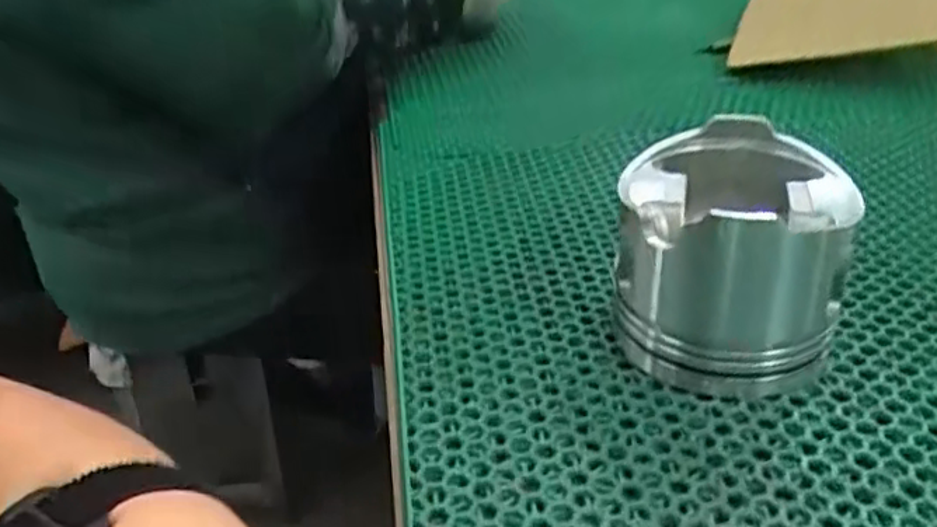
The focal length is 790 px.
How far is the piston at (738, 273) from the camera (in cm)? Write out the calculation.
Endpoints: (738, 114), (738, 397)
Actual size ≈ 15.0 cm
Size in the image = 397 − 114 = 283 px
Distance = focal length × actual size ÷ size in the image = 790 × 15.0 ÷ 283 = 41.9 cm
